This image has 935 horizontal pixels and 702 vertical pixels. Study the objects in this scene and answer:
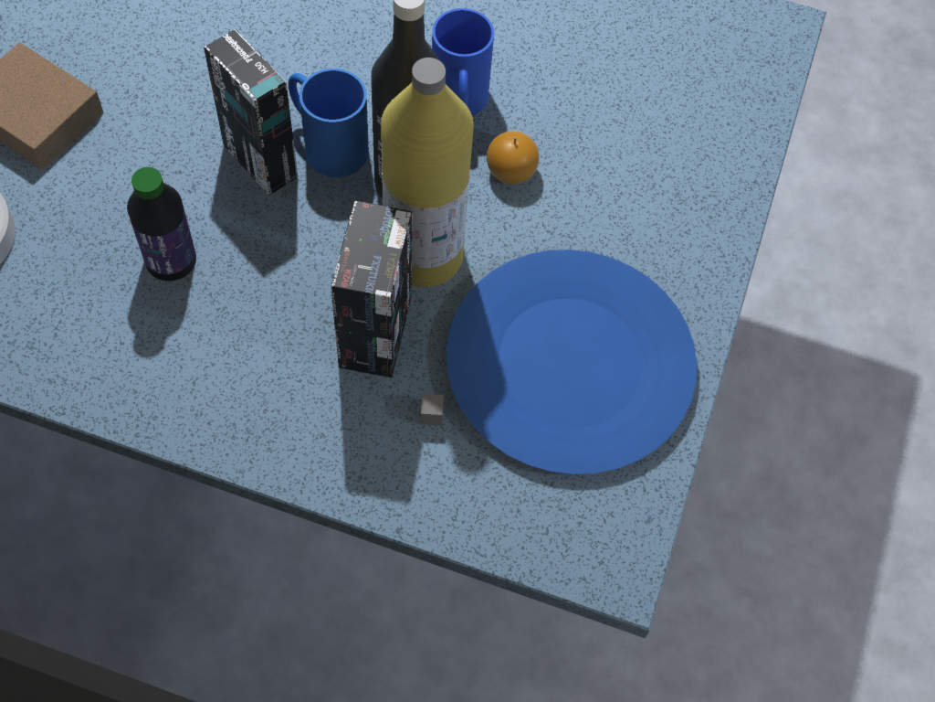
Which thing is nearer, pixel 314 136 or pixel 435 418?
pixel 435 418

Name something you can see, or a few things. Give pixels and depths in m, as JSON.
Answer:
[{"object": "mug", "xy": [466, 68], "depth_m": 1.453}]

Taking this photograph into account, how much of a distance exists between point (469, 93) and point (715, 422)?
2.580ft

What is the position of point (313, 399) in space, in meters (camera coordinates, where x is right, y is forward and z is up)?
(-0.160, 1.362, -0.051)

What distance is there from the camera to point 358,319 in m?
1.276

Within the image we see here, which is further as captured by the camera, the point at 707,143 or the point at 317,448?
the point at 707,143

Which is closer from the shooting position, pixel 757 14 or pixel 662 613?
pixel 757 14

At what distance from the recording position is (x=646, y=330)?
4.620ft

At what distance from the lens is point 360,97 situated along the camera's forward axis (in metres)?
1.449

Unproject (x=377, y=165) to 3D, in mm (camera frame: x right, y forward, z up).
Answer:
(-99, 1436, 203)

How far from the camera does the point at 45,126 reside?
1458 millimetres

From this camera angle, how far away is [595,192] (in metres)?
1.498

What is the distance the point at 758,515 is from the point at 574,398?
72.2cm

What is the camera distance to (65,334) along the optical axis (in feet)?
4.543

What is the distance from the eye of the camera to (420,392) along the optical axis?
1372mm

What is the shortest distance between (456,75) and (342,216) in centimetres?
20.3

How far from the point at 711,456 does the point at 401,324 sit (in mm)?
818

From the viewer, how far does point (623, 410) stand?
1.368m
